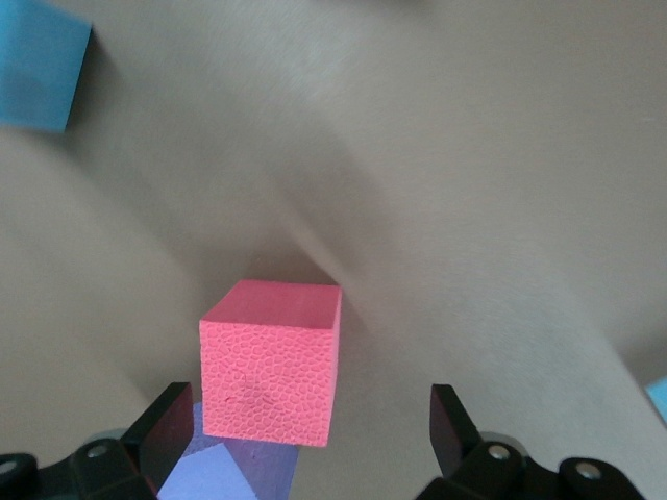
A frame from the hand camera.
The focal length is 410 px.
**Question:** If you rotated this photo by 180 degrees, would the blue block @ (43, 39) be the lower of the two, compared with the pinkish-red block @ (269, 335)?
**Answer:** yes

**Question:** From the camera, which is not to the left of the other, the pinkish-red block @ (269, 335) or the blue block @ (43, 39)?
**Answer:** the pinkish-red block

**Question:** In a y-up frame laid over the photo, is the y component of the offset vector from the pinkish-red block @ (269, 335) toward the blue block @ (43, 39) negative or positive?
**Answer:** positive

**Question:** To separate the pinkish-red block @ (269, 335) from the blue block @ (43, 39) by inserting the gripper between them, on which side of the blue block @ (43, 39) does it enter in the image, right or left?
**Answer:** right

